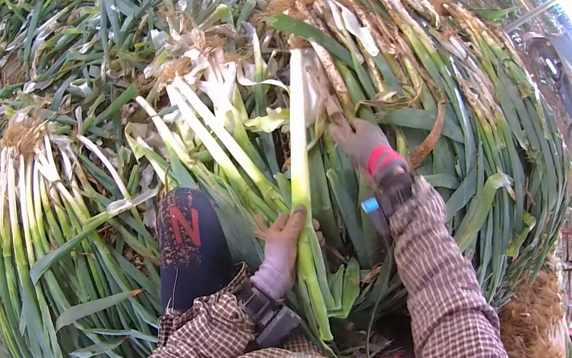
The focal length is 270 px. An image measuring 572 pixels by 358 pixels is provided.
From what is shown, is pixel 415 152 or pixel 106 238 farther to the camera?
pixel 106 238

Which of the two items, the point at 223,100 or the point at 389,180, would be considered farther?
the point at 223,100

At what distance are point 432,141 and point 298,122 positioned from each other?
0.874 ft

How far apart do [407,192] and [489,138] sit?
0.35 meters

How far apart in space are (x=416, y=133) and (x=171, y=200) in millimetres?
481

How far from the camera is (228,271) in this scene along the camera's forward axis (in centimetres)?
38.8

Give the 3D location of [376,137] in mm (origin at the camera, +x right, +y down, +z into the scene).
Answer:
(150, -71, 431)

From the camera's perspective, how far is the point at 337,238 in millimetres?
581

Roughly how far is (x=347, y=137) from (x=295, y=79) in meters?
0.19

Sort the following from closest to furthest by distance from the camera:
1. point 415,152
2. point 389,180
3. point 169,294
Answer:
point 169,294 < point 389,180 < point 415,152

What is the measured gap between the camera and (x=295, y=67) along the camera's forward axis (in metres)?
0.56

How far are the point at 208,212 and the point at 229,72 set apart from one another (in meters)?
0.47

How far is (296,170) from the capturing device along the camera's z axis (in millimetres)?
451

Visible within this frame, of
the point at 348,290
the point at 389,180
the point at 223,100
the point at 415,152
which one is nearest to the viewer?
the point at 389,180

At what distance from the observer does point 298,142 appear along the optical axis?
469mm

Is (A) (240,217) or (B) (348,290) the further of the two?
(A) (240,217)

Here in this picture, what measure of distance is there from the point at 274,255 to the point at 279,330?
0.11 metres

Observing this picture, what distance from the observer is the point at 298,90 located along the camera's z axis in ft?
1.72

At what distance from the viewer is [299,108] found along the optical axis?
0.51 m

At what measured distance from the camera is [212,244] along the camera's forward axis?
0.37 m

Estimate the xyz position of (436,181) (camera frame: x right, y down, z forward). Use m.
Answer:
(0.288, -0.003, 0.465)

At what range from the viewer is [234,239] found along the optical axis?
53.5 cm

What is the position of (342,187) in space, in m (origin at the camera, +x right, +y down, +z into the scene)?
(0.116, 0.017, 0.556)
